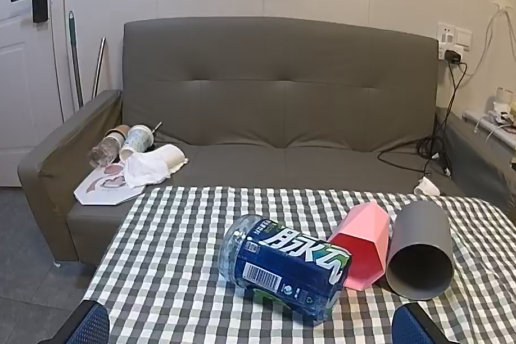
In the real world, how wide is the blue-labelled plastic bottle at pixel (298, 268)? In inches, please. Approximately 2.5 in.
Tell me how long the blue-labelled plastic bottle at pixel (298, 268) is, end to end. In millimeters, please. Maybe 114 mm.
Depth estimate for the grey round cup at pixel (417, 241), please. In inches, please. Roughly 11.7 in.
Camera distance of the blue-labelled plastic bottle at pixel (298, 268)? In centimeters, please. About 28.0 cm from the camera.
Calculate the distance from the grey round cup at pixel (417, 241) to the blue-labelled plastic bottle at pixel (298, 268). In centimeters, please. That's roughly 12.1 cm.
